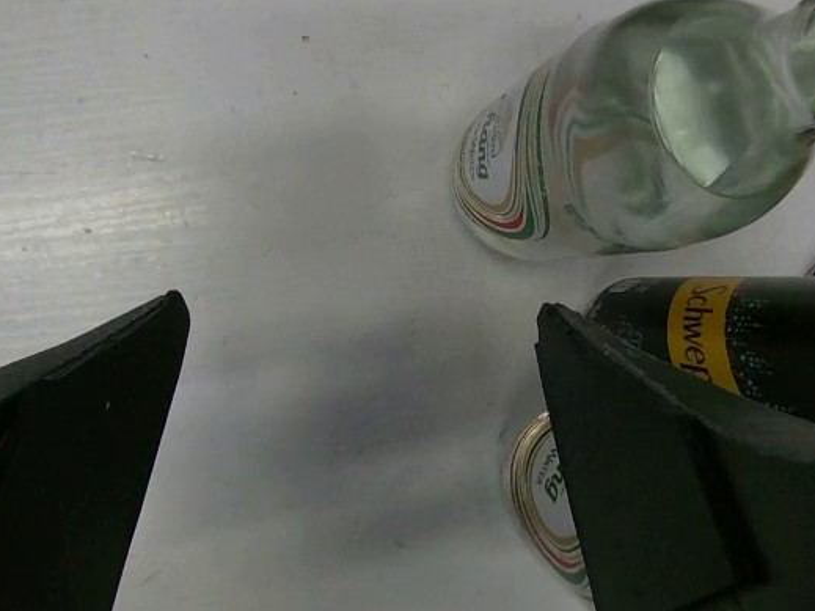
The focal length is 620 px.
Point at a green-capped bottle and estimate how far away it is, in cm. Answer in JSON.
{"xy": [674, 126], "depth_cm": 13.3}
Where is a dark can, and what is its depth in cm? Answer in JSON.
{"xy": [792, 343], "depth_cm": 15.6}
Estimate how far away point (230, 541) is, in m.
0.225
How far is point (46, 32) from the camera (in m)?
0.224
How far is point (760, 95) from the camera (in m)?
0.124
